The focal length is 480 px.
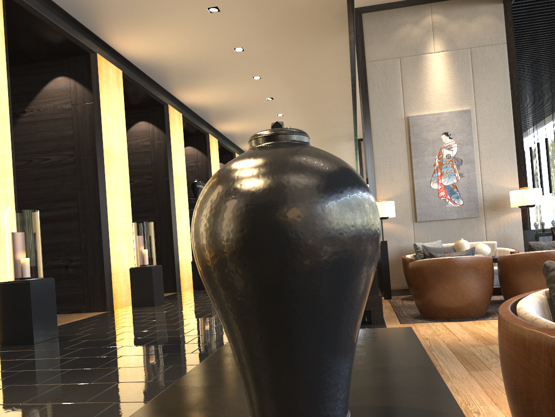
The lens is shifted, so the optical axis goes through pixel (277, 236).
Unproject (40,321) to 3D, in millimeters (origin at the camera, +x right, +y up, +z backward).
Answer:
(-2486, -883, -5042)

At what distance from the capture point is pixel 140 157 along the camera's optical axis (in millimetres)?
10680

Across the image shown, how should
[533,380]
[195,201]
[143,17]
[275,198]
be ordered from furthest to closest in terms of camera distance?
[195,201]
[143,17]
[533,380]
[275,198]

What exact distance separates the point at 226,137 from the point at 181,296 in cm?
713

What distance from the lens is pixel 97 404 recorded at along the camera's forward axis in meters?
2.68

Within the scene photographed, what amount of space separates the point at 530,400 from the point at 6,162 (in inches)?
233

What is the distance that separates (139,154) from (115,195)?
2895 millimetres

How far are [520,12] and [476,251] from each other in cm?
397

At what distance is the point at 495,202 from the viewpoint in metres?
6.62

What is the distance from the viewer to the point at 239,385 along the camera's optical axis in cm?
101

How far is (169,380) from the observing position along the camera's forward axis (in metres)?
3.08

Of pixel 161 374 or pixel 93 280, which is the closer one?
pixel 161 374

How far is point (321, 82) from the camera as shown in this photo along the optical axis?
1064 centimetres

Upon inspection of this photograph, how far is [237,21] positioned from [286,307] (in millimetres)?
7728

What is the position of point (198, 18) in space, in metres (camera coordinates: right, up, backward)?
(-1.21, 3.34, -7.35)

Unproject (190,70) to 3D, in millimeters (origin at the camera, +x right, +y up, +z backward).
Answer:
(-1706, 3252, -9411)

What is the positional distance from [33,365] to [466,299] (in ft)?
12.5

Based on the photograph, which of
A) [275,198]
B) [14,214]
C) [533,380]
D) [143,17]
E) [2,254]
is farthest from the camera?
[143,17]

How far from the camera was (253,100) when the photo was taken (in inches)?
455

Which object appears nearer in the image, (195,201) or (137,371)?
(137,371)

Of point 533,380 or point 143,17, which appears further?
point 143,17

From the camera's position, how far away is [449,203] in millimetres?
6687

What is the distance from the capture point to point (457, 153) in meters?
6.68
